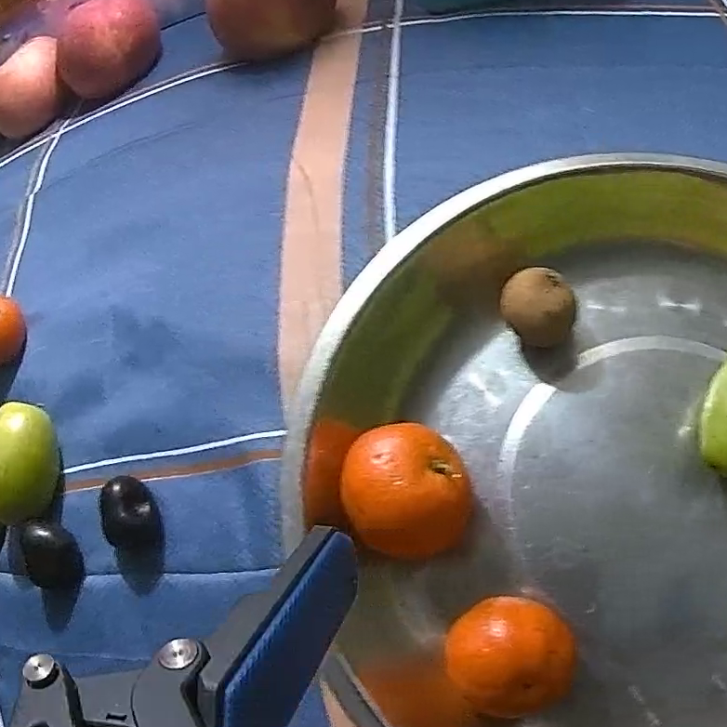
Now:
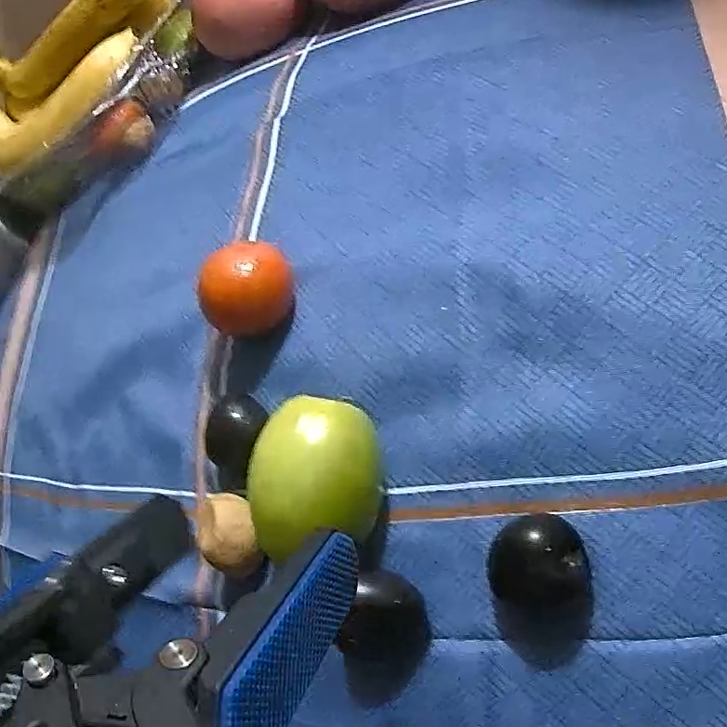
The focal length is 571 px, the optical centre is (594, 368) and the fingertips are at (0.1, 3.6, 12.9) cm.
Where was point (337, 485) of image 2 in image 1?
[22, 461]
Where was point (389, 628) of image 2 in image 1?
[61, 570]
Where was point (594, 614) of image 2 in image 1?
[165, 554]
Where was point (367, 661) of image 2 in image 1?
[51, 595]
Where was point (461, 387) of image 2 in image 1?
[103, 394]
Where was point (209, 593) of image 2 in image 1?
out of view
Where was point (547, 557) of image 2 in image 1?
[119, 504]
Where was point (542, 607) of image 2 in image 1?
[137, 548]
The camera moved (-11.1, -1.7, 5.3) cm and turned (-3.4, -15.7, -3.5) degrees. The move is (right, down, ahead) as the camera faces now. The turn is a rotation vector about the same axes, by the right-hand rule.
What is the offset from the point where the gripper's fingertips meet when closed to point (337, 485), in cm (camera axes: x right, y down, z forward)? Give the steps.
Same point in image 1: (22, 461)
Lens distortion: too large to triangulate
Estimated depth ~ 13.5 cm
Right of the camera ~ -6.7 cm
Down from the camera ~ 3.0 cm
Offset = (right, down, depth) - fingertips = (-6.7, 3.0, 13.5) - (0.1, 3.6, 12.9) = (-6.8, -0.6, 0.6) cm
Between the fingers? no
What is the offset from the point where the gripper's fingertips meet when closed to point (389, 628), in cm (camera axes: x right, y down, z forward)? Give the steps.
Same point in image 1: (61, 570)
Lens distortion: too large to triangulate
Estimated depth ~ 13.4 cm
Right of the camera ~ -5.4 cm
Down from the camera ~ 6.9 cm
Offset = (right, down, depth) - fingertips = (-5.4, 6.9, 13.4) - (0.1, 3.6, 12.9) = (-5.5, 3.3, 0.5) cm
Between the fingers? no
